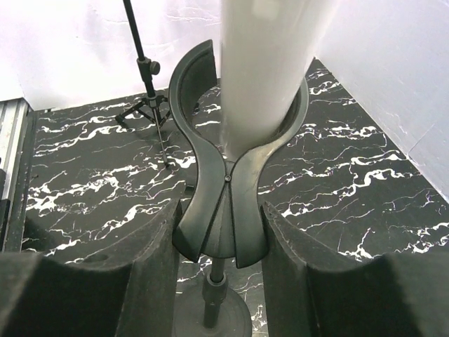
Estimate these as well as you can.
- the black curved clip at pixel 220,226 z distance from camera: 11.6 cm
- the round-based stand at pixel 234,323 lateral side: right
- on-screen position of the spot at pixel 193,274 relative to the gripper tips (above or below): below
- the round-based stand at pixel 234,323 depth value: 36.3 cm
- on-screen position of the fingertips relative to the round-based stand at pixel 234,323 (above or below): above
